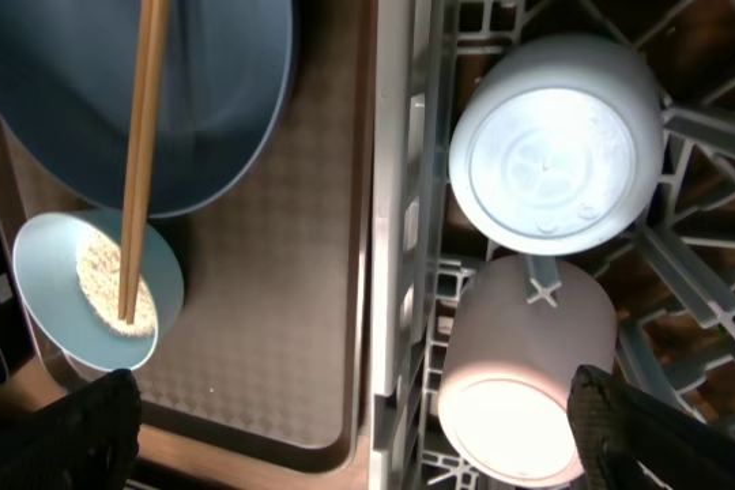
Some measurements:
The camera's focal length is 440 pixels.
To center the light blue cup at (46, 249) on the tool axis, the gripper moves 21.2 cm to the left and 6.2 cm down.
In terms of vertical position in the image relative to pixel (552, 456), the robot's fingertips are further up.
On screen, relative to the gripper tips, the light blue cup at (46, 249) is higher.
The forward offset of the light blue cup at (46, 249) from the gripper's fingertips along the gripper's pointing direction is 20.7 cm.
